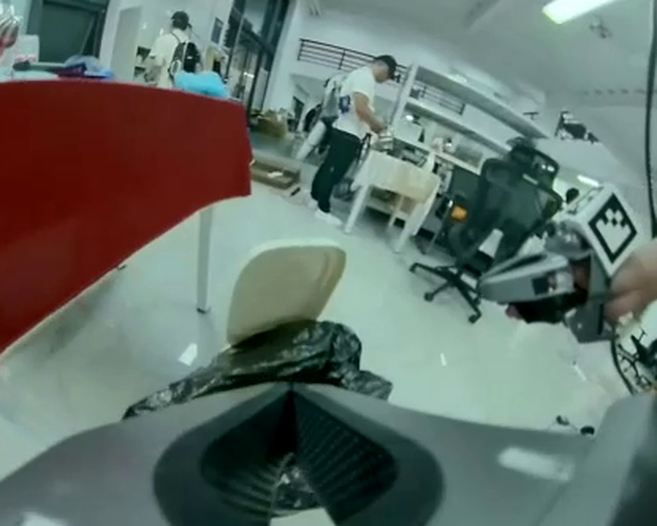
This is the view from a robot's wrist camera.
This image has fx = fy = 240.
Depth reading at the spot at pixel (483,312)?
The depth is 191.1 cm.
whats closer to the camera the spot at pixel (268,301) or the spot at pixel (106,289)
I'd say the spot at pixel (268,301).
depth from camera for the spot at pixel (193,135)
The camera is 41.5 cm from the spot at pixel (193,135).
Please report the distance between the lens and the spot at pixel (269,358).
The spot at pixel (269,358) sits about 35.3 cm away.
